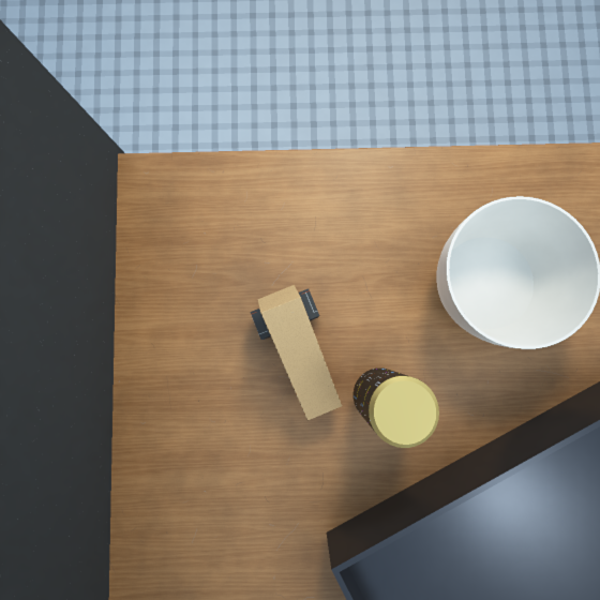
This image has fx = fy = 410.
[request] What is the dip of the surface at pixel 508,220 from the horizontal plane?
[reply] around 74°
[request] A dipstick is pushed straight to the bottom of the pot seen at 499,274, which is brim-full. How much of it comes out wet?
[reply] around 8.3 centimetres
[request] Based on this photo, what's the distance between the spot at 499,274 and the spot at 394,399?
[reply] around 23.9 centimetres
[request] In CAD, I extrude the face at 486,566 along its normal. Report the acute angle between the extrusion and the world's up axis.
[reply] around 0°
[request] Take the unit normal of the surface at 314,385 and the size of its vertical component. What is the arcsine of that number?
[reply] around 62°
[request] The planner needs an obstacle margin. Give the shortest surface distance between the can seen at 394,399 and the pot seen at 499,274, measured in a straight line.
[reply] around 8.0 centimetres
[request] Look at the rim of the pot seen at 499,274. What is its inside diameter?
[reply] around 15.5 centimetres
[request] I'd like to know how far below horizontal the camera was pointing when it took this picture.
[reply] around 84°
